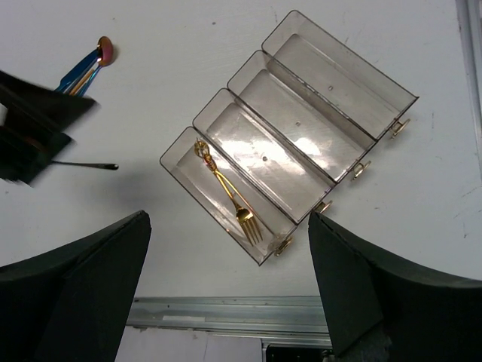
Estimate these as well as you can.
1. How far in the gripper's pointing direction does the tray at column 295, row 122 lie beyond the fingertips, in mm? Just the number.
306
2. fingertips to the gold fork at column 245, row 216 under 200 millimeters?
nope
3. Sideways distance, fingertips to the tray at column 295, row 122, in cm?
9.4 right
